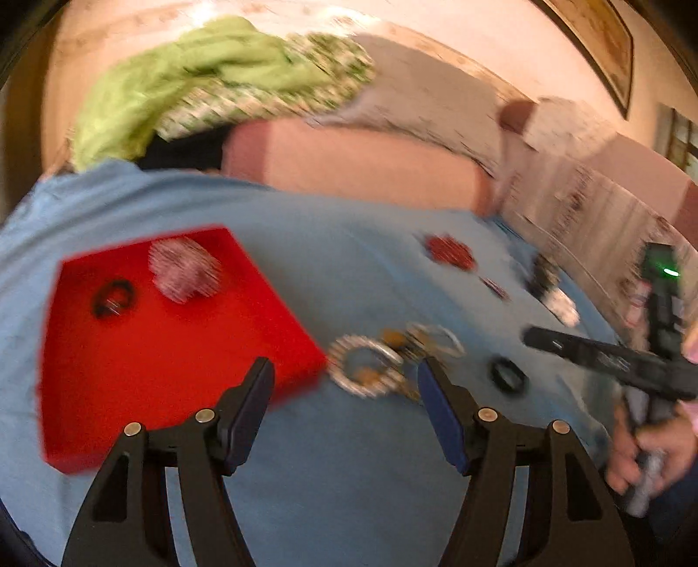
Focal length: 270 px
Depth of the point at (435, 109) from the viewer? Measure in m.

0.607

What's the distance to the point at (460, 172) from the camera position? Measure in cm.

71.0

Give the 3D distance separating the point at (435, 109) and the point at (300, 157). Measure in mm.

415

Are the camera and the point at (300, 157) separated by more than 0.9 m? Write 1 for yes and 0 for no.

0

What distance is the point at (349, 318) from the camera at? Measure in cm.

29.2

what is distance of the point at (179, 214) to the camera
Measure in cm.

37.2

